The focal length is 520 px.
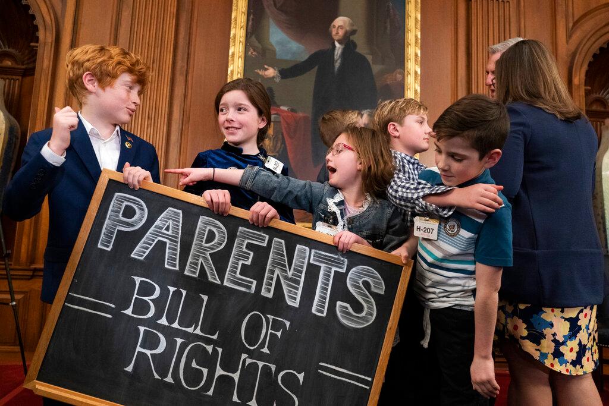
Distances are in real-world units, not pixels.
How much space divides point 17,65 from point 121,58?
327cm

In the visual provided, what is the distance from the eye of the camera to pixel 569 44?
16.4 ft

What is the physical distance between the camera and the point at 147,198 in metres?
1.85

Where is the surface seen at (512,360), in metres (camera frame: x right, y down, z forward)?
(0.79, 0.60, 1.96)

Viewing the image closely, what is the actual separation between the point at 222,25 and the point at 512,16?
280 cm

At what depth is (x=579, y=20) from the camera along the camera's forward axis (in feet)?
16.5

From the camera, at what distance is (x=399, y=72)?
15.8ft

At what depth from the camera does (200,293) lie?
5.91ft

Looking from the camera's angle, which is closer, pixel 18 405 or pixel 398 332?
pixel 398 332

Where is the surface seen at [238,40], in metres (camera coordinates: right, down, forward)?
(-0.61, -1.49, 4.72)

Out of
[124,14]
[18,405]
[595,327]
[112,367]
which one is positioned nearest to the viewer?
[112,367]

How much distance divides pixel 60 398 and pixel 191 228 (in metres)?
0.68

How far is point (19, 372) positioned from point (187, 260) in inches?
103

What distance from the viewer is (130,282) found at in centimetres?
178

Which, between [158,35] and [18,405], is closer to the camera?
[18,405]

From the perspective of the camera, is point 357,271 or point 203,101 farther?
point 203,101

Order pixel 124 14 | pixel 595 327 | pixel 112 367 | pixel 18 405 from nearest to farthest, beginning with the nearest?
pixel 112 367 → pixel 595 327 → pixel 18 405 → pixel 124 14

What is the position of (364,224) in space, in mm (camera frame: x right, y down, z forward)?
(233, 86, 2010)

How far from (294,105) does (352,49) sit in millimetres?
783

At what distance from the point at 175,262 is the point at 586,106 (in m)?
4.93

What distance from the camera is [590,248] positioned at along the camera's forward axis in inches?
75.3

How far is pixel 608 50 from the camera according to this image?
5.19 metres

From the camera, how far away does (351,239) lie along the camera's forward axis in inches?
72.9
